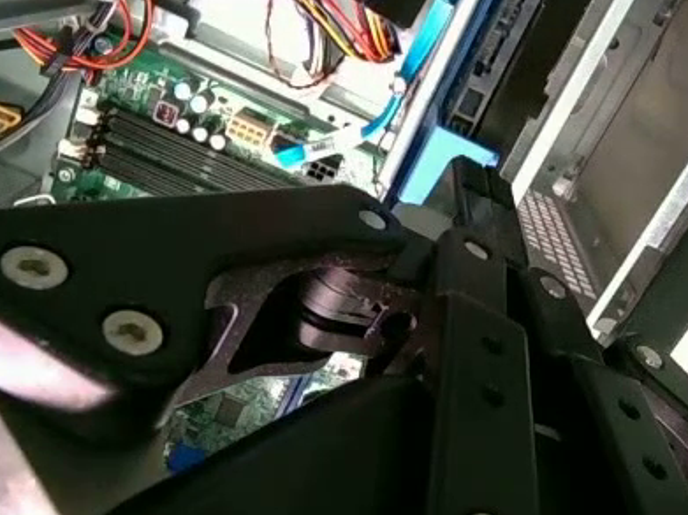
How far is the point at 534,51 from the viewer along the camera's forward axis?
197mm

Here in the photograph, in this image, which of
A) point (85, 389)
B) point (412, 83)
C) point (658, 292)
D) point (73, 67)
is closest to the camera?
point (85, 389)

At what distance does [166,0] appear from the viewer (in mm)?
352

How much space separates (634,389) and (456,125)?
0.127 m

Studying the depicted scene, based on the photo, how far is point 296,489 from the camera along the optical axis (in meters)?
0.070

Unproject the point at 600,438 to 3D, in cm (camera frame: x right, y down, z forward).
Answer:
(3.3, 2.3, 8.5)

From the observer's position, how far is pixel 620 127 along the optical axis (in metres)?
0.332

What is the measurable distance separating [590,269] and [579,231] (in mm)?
41

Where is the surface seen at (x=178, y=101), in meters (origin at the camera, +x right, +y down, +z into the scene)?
(-0.082, -0.079, 0.359)

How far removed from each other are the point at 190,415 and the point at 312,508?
39.0 cm

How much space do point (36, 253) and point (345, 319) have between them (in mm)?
49

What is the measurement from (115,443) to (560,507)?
1.99 inches

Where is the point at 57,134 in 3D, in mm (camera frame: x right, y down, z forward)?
(-150, -65, 386)

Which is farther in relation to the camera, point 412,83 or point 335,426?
point 412,83

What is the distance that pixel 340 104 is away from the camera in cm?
36.2

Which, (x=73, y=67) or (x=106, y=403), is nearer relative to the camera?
(x=106, y=403)

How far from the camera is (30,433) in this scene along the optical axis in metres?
0.072

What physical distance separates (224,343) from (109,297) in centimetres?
2.6

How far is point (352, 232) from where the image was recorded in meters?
0.111

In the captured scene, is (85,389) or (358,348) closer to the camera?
(85,389)

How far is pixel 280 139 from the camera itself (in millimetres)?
358

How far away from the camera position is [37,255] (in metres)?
0.078

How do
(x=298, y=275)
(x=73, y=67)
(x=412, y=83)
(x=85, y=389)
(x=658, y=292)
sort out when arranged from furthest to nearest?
(x=73, y=67) > (x=412, y=83) > (x=658, y=292) > (x=298, y=275) > (x=85, y=389)
